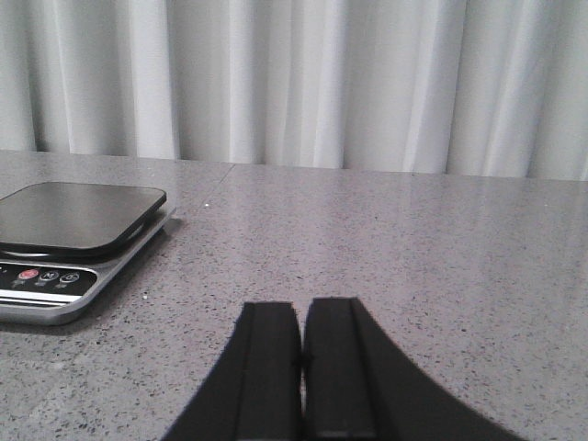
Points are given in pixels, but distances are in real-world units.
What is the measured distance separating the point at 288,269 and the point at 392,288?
0.089m

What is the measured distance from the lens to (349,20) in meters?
0.665

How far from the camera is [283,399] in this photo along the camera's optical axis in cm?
7.2

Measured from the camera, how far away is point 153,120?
28.78 inches

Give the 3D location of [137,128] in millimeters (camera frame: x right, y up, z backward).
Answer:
(-252, 134, -746)

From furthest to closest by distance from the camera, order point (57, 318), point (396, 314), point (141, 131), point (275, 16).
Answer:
point (141, 131) > point (275, 16) > point (396, 314) > point (57, 318)

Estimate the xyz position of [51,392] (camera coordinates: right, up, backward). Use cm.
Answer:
(-12.9, -9.9, -24.7)

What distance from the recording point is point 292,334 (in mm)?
91

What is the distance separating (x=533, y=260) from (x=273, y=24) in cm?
48.7

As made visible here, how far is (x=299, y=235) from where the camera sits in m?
0.465

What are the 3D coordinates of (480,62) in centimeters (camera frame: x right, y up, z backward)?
(28.4, 22.0, -68.2)

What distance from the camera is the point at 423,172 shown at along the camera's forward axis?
73.6cm

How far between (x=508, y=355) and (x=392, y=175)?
1.448 ft

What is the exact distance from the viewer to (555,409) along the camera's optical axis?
251 millimetres

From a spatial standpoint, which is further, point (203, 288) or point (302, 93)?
point (302, 93)

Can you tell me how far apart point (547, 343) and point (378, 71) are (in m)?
0.493

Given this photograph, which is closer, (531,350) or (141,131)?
(531,350)

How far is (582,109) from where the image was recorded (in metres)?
0.690

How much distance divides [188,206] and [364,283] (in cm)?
24.8

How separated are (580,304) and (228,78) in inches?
21.75

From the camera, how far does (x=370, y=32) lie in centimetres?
67.8

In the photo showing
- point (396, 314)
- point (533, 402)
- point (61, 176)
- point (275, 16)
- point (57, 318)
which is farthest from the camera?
point (275, 16)

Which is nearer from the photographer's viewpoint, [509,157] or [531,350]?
[531,350]
